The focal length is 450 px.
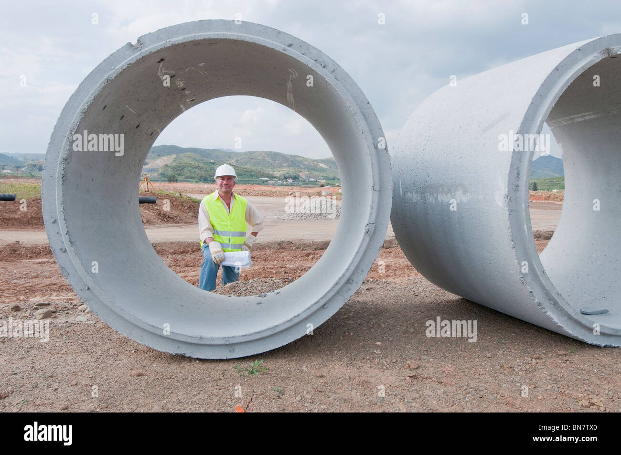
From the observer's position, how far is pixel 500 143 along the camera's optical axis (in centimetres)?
302

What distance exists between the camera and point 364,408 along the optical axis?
103 inches

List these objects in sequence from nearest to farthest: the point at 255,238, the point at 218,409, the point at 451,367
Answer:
the point at 218,409
the point at 451,367
the point at 255,238

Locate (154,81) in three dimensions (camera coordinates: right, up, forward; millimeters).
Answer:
(-1217, 1137, 3475)

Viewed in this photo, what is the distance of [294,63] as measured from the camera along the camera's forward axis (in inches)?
123

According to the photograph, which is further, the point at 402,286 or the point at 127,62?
the point at 402,286

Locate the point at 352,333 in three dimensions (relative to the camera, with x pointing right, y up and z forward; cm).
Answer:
(36, -89, 375)

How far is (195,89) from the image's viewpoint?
4059 mm

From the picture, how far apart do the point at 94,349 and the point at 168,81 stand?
2.20 m

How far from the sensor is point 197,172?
66.2 metres

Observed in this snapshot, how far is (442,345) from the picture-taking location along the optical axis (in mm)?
3502

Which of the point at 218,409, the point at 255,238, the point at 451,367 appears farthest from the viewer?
the point at 255,238

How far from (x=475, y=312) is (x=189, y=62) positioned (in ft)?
10.8

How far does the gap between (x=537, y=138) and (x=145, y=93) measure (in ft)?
9.54

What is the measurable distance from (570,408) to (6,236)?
11.4 m

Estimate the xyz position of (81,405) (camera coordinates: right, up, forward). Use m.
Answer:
(-1.36, -1.06, 2.66)

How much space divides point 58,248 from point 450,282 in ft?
10.3

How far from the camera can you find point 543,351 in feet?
11.0

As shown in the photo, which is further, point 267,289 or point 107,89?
point 267,289

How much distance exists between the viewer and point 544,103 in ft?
9.66

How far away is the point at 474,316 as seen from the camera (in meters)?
4.11
